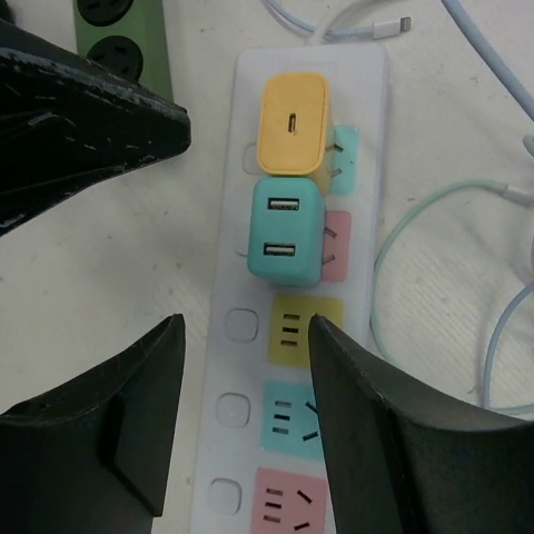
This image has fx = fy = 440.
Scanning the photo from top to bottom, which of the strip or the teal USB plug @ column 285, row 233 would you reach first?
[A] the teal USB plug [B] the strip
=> [A] the teal USB plug
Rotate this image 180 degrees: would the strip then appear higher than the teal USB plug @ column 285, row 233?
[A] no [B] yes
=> [B] yes
